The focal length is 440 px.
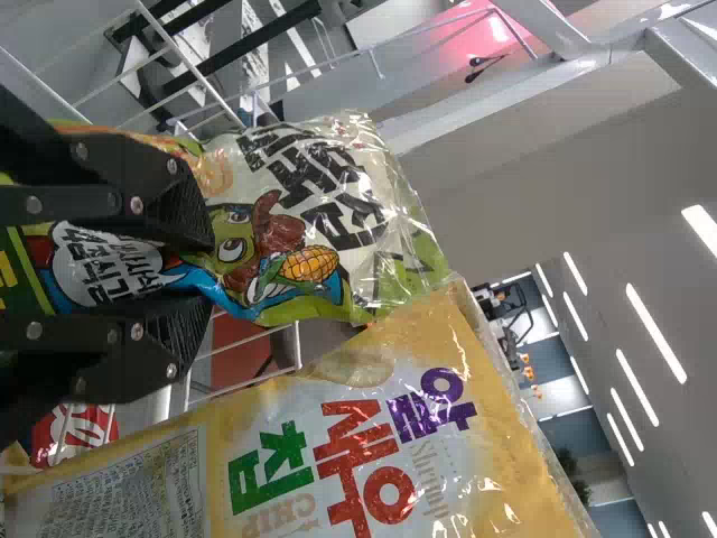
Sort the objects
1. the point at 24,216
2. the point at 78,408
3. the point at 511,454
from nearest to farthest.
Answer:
the point at 24,216 → the point at 511,454 → the point at 78,408

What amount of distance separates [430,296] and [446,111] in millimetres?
151

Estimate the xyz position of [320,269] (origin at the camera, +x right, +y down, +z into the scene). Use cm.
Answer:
(-1.6, 0.1, 17.0)

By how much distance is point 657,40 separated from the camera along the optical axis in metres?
0.249

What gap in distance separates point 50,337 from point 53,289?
67mm

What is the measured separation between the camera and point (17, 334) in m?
0.096

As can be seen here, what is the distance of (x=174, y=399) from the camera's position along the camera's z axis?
276mm

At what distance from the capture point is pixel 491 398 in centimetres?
15.6

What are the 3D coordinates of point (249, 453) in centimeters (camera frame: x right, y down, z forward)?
(-3.9, 6.5, 15.2)

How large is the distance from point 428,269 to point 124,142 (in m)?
0.124

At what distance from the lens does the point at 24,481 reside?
0.180m

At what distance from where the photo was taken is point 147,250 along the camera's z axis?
165 mm

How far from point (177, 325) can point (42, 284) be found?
55mm

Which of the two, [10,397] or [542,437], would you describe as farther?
[542,437]

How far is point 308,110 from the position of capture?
7.670ft

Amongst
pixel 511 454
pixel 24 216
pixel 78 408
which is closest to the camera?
pixel 24 216

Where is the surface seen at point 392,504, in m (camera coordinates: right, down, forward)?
(0.009, 0.073, 0.134)

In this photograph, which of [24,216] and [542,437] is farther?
[542,437]

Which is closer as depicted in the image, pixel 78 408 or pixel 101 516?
pixel 101 516

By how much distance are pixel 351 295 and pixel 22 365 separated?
0.343 ft

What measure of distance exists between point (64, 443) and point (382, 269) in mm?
181

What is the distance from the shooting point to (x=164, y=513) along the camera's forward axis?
0.153 meters

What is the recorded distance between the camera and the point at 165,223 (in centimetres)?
14.4
